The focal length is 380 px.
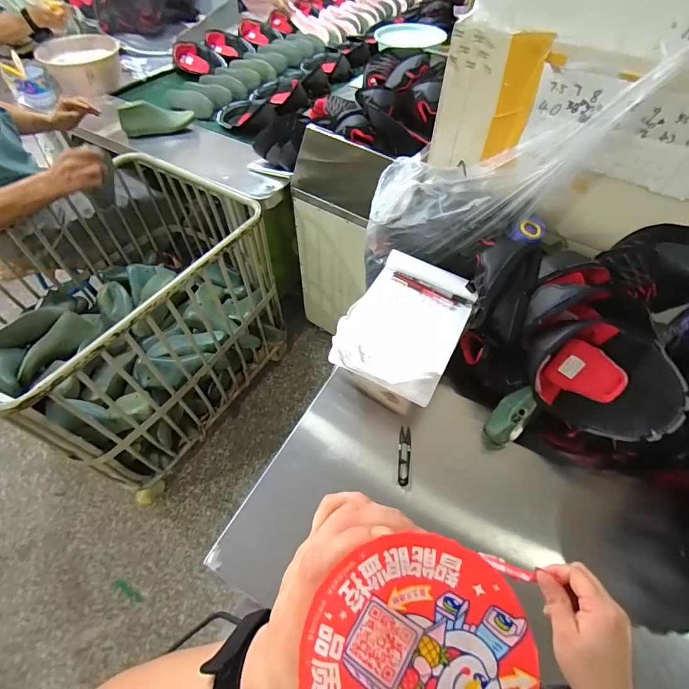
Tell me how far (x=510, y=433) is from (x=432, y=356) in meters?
0.190

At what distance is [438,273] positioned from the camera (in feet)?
2.442

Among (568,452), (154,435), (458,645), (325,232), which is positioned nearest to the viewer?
(458,645)

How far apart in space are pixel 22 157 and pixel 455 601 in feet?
5.109

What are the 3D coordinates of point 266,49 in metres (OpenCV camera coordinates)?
(-0.361, -1.357, 1.732)

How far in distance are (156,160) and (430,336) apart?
1.074 m

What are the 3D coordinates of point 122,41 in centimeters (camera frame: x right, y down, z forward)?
(-104.0, -142.0, 176.3)

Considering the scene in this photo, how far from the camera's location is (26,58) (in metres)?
1.438

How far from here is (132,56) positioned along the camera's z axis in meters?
1.652

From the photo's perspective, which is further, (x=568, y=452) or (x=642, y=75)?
(x=568, y=452)

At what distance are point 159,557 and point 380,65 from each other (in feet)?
5.637

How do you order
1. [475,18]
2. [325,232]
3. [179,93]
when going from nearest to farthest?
[475,18] → [325,232] → [179,93]

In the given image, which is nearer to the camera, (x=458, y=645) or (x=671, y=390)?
(x=458, y=645)

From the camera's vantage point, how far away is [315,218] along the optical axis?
1.204 meters

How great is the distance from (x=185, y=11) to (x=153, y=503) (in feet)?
7.487

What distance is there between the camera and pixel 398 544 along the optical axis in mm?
157

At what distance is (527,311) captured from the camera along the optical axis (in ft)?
2.066

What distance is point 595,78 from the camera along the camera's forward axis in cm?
56.6

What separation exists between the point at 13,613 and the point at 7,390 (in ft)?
2.537

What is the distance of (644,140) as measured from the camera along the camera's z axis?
58.4 cm

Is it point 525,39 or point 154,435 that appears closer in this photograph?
point 525,39

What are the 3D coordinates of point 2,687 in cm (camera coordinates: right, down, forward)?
(-100.8, 101.0, 110.7)

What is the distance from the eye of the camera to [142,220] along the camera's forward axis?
1377 millimetres
